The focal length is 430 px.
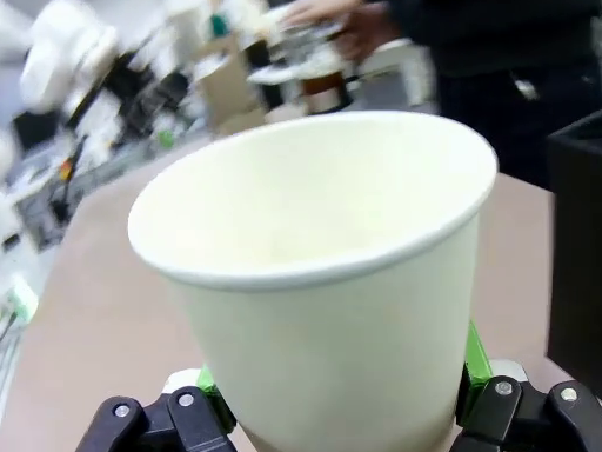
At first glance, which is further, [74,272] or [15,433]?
[74,272]

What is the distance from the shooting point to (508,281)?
0.953 feet

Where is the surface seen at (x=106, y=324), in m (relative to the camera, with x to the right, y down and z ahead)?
(-0.215, 0.108, 0.431)

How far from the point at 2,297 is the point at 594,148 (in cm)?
103.5

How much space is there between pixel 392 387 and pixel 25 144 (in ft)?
11.865

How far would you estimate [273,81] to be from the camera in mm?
1877

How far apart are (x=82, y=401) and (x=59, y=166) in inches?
100.27

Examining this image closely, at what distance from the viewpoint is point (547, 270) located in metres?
0.284

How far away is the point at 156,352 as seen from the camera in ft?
1.184

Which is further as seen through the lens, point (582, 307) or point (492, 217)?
point (492, 217)

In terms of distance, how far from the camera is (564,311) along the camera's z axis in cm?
19.3

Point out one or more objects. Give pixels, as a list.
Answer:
- cup [327, 283]

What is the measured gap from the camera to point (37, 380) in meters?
0.377

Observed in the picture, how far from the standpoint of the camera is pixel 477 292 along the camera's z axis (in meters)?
0.295

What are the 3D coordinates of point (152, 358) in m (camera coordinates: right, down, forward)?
(-0.134, 0.118, 0.355)

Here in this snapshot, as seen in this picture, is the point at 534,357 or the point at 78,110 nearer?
the point at 534,357

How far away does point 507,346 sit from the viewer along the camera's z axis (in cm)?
24.2

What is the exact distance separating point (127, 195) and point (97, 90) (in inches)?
11.34
